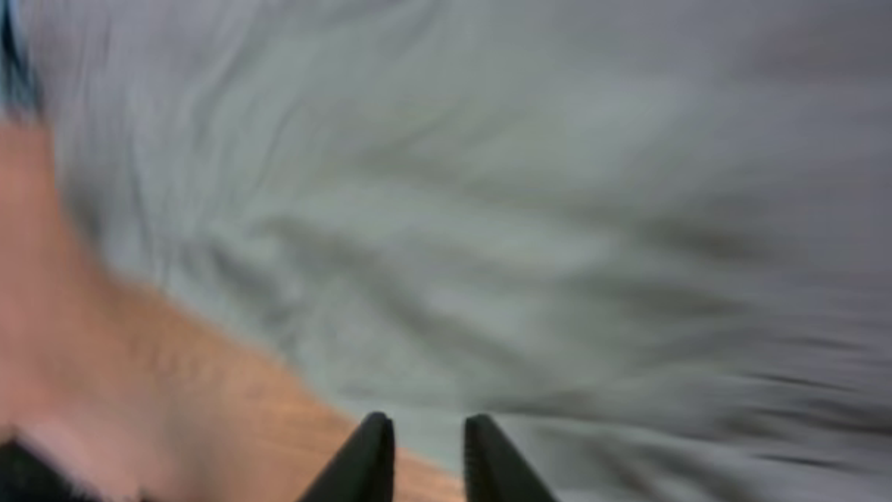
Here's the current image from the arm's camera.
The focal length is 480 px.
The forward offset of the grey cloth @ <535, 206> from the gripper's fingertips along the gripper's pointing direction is 12.6 centimetres.
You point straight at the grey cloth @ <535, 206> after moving 4.6 centimetres right and 0.8 centimetres up.
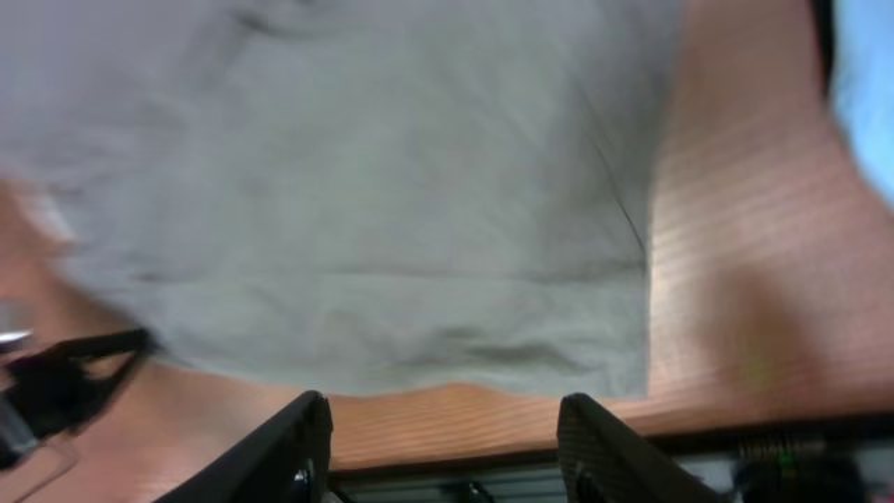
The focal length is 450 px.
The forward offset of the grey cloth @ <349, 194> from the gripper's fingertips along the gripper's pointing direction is 22.6 centimetres.
